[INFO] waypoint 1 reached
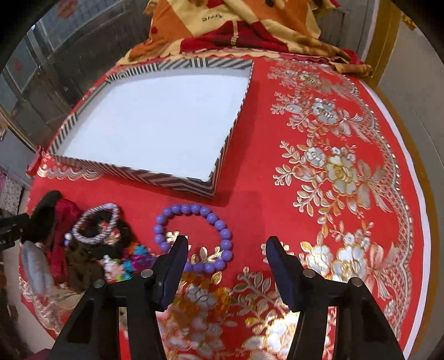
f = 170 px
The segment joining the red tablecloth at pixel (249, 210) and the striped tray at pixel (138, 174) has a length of 108 millimeters.
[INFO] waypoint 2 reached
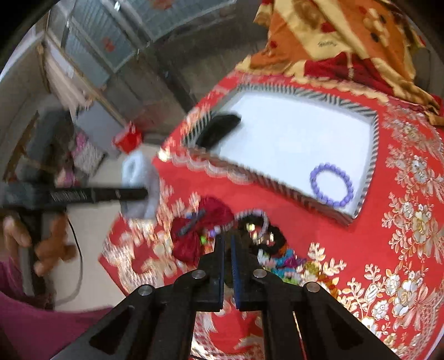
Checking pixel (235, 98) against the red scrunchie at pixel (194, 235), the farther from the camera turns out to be pixel (235, 98).
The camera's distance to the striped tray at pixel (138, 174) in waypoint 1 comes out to 143 millimeters.
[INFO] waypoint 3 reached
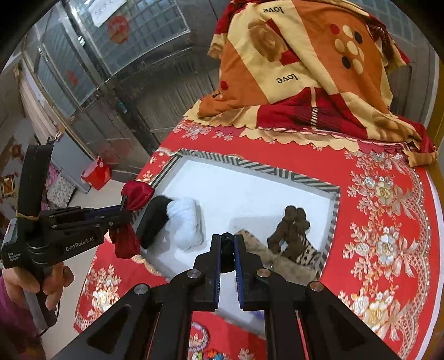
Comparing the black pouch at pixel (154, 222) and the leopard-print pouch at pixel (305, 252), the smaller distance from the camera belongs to the leopard-print pouch.
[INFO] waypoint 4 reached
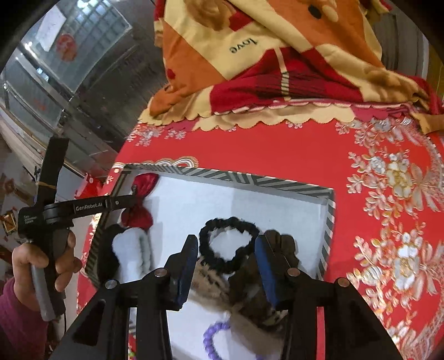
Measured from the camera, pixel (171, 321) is 163 millimeters away.
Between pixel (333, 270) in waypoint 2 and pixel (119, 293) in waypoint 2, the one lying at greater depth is pixel (119, 293) in waypoint 2.
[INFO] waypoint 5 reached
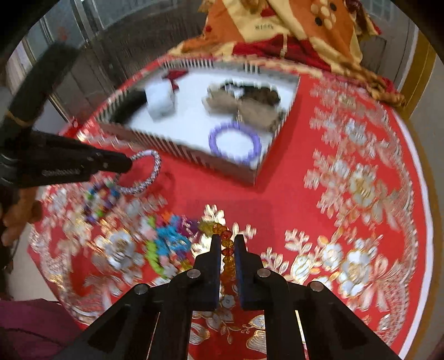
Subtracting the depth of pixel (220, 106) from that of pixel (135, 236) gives -44 millimeters.
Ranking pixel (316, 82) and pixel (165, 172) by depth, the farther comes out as pixel (316, 82).
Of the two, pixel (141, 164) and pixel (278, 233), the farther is pixel (141, 164).
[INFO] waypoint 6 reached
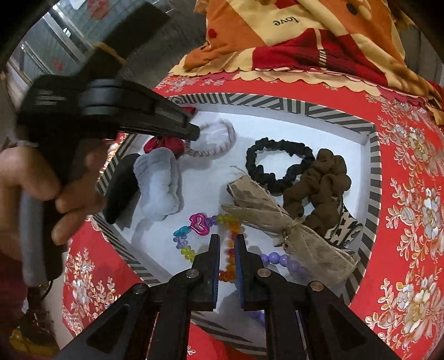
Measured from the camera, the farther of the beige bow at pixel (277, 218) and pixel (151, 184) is pixel (151, 184).
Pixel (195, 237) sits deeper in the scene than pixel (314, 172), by 35 millimeters.
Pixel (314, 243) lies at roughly 102 millimeters from the camera.
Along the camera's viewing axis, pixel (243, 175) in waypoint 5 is 170 millimeters out.
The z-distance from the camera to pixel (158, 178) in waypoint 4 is 272 millimeters.
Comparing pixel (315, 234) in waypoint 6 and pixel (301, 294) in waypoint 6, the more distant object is pixel (315, 234) in waypoint 6.
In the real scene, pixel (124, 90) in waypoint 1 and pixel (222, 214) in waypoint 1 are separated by 337 millimeters, point to point.
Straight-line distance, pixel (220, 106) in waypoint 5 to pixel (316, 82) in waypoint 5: 253 millimeters.
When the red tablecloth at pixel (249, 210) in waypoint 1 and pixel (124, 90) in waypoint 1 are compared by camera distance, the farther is pixel (124, 90) in waypoint 1.
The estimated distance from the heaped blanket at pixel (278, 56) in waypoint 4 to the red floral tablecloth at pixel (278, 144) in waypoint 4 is 197 millimeters.
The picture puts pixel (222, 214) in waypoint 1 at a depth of 155 millimeters.
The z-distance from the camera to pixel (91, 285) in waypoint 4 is 245 millimeters.
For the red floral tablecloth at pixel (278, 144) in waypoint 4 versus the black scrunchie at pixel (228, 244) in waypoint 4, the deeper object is the red floral tablecloth.
